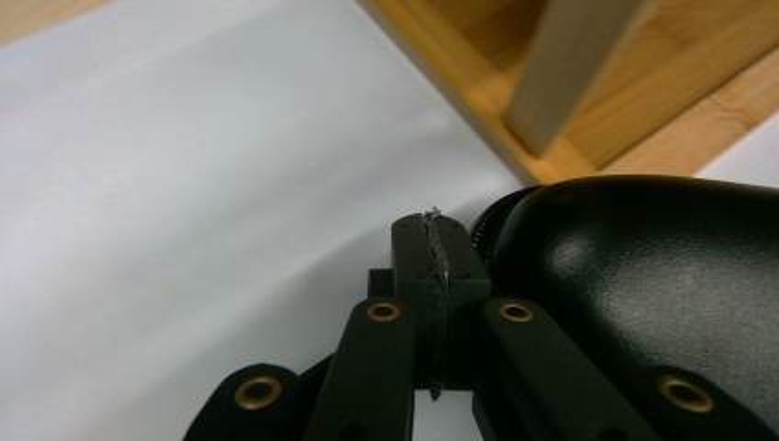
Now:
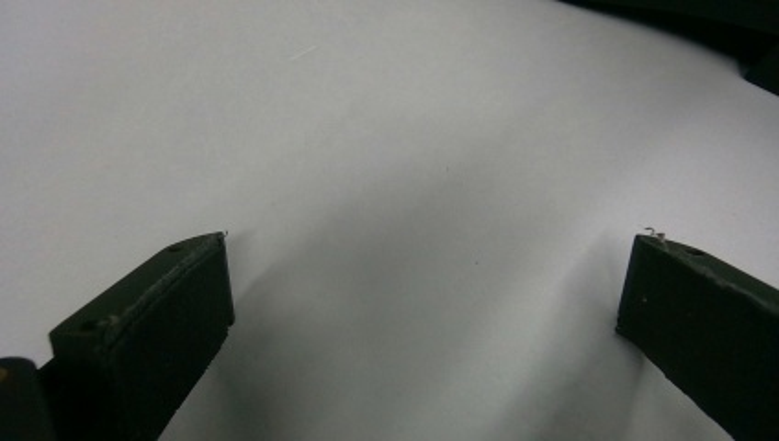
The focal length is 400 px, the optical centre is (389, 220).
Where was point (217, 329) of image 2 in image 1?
on the gripper
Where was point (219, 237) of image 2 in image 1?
on the gripper
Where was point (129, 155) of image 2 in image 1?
out of view
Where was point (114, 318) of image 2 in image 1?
on the gripper
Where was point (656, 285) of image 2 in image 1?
on the gripper
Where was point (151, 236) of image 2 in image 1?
out of view
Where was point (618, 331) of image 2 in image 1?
moved
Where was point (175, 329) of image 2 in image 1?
on the gripper
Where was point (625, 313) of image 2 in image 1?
on the gripper
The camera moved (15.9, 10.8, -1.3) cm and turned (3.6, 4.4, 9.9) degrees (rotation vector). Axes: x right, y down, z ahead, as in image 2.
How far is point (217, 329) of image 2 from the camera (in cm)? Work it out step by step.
Match in image 1: it moves with the camera, so can't triangulate
Depth ~ 8.1 cm
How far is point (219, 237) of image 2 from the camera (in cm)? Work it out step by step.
Match in image 1: it moves with the camera, so can't triangulate
Depth ~ 8.3 cm
